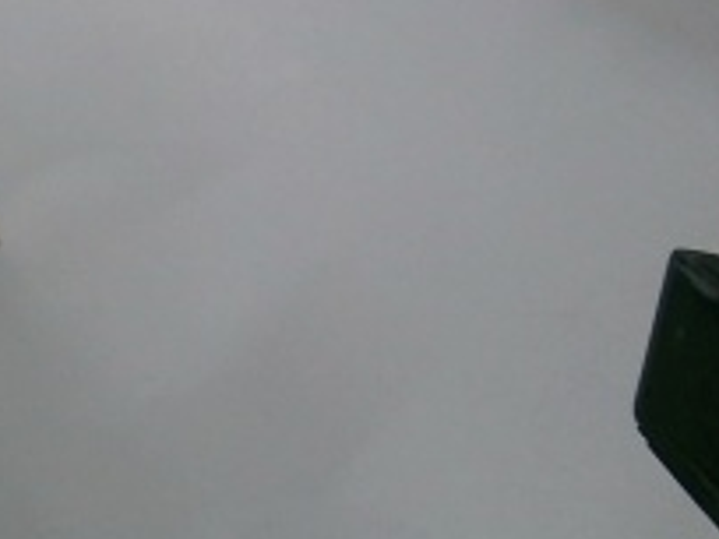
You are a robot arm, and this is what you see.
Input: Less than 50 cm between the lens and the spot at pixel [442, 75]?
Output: yes
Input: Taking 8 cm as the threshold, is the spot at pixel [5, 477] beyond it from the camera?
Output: yes
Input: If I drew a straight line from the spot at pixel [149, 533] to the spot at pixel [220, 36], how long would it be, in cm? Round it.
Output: roughly 19 cm
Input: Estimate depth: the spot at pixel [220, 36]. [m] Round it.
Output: roughly 0.30 m
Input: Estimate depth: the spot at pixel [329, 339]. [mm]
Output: roughly 232 mm
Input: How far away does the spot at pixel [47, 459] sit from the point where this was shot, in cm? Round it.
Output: roughly 20 cm
